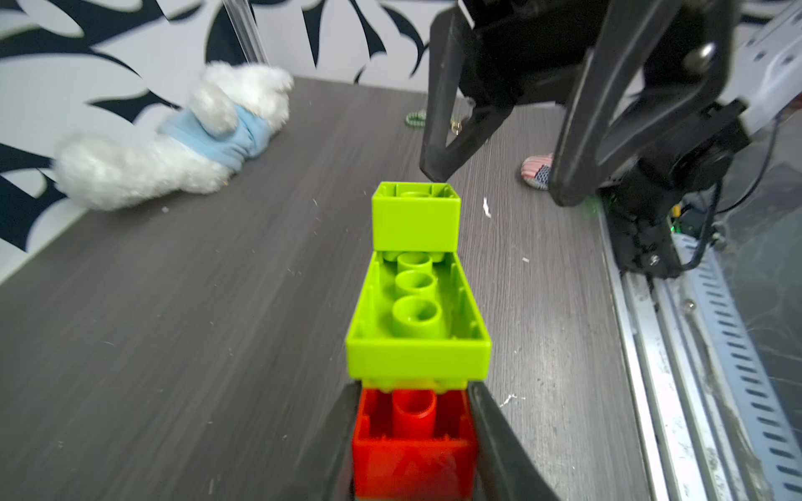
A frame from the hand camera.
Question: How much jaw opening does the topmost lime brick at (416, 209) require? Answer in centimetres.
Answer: 3

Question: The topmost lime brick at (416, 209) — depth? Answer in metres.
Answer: 0.09

